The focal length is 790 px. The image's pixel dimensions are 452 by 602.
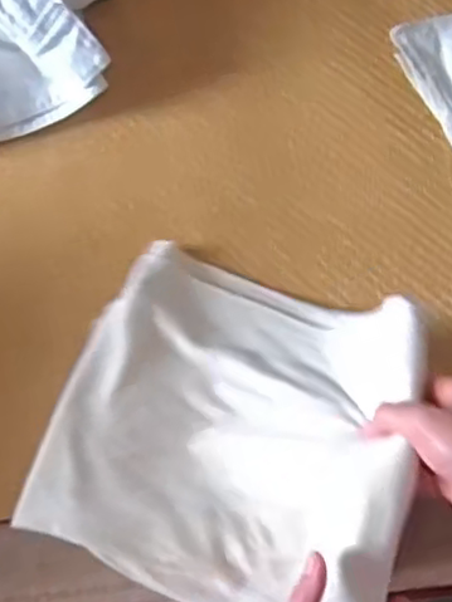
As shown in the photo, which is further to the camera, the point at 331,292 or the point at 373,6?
the point at 373,6

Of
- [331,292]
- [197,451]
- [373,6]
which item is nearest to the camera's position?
[197,451]

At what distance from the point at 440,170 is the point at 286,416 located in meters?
0.243

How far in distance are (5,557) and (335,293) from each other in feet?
0.937

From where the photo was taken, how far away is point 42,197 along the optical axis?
59.6 centimetres

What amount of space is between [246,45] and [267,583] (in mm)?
429

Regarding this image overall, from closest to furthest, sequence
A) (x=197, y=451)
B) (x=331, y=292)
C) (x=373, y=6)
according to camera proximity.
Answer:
(x=197, y=451)
(x=331, y=292)
(x=373, y=6)

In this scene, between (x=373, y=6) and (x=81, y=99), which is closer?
(x=81, y=99)

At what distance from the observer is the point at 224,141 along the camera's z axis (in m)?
0.616

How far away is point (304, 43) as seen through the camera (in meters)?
0.663

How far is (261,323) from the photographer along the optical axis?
1.792 feet

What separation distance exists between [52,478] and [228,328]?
15.1cm

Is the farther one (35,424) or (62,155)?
(62,155)

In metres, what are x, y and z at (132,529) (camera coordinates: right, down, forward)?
(-0.056, 0.138, 0.476)

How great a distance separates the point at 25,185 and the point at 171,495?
26.2 centimetres

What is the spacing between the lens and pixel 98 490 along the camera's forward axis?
0.487 m

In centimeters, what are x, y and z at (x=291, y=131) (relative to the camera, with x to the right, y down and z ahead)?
(5.2, -13.5, 62.1)

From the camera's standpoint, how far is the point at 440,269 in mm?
584

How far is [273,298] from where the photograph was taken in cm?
56.0

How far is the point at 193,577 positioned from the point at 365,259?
258 mm

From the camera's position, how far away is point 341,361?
20.88 inches

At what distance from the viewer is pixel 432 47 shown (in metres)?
0.649

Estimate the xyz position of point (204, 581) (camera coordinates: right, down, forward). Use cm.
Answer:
(-1.3, 17.1, 47.9)
